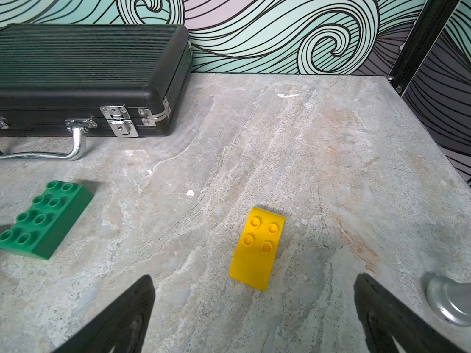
Q: 8 cm of clearance, enough for the green brick at [35, 235]? Answer yes or no.
A: yes
Q: the shiny metal handle at [79, 126] or the green brick at [35, 235] nearer to camera
A: the green brick
Q: Width across the small yellow lego brick at [256, 250], please. In centimetres, please.
A: 3.2 cm
